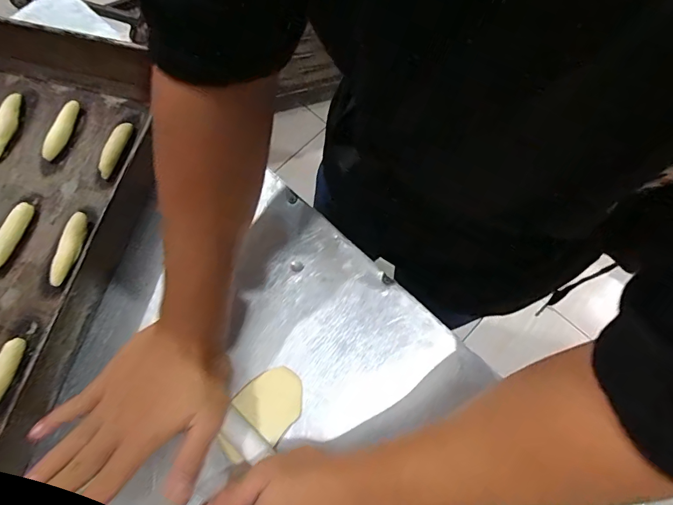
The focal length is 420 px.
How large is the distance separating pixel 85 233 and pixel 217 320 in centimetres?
18.4

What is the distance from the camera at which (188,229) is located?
0.310 meters

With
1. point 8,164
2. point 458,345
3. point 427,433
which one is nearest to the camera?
point 427,433

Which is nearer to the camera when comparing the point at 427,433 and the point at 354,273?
the point at 427,433

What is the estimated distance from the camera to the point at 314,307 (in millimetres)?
379

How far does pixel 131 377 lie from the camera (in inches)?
12.35

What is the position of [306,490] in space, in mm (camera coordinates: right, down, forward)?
(-20, 163, 284)

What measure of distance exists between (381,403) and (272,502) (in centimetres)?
11.4

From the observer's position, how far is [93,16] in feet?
1.628

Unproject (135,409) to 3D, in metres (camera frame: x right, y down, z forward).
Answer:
(-0.146, 0.114, 0.301)

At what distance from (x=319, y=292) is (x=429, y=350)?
0.362 feet

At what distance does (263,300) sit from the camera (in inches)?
15.09

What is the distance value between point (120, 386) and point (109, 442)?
0.038 metres

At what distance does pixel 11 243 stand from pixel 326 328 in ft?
1.026

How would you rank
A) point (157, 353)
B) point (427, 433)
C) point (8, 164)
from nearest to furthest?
point (427, 433) → point (157, 353) → point (8, 164)

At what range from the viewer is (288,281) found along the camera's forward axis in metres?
0.388

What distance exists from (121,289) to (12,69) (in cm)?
29.5

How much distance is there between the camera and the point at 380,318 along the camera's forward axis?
376mm

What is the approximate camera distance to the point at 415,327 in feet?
1.220

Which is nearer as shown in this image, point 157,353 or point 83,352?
point 157,353

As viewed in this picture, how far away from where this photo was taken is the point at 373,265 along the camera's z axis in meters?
0.390

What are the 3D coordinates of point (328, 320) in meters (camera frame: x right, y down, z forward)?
(-0.007, 0.061, 0.376)

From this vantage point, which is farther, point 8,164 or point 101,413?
point 8,164
